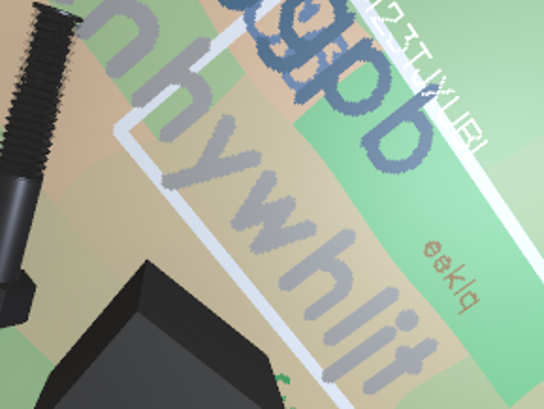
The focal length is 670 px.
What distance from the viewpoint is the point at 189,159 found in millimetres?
168

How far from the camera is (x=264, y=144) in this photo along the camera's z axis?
0.170 m

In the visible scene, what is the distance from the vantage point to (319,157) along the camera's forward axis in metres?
0.172

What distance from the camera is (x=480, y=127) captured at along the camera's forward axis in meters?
0.177

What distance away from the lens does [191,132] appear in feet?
0.547

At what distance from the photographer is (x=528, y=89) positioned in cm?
17.7
